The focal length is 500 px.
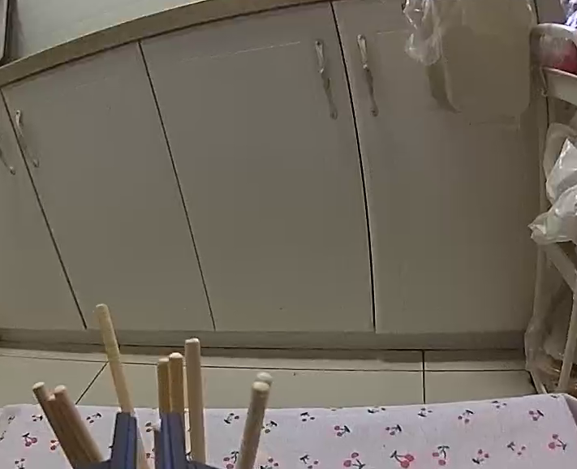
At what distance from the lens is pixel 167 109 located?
947 millimetres

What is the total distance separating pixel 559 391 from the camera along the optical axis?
29.62 inches

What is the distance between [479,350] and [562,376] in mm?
320

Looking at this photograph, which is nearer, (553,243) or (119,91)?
(553,243)

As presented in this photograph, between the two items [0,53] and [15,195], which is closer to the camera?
[15,195]

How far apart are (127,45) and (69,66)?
0.14 m

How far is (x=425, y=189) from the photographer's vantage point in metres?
0.91

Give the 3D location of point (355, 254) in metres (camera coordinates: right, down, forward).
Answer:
(0.136, 0.037, 1.011)

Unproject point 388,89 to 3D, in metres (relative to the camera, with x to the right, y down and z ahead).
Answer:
(0.185, -0.254, 0.850)

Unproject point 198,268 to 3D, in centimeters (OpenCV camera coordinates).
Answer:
(-20.0, 7.5, 109.6)

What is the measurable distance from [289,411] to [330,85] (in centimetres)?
63.6

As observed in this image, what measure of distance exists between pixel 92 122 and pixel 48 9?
2.441ft

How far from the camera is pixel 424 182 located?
90.8cm

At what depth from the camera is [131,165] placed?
1.01 meters

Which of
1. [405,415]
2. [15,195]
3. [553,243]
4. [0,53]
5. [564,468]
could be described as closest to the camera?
[564,468]

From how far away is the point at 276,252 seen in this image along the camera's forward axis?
104.7 centimetres

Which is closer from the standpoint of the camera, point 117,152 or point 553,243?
point 553,243

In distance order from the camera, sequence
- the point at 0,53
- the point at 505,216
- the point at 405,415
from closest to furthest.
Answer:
1. the point at 405,415
2. the point at 505,216
3. the point at 0,53

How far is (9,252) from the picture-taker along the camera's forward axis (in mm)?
1174

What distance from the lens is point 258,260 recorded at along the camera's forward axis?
3.488 feet

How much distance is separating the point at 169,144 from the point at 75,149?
0.739 ft

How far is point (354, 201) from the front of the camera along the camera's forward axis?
0.96m

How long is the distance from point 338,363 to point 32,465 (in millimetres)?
837
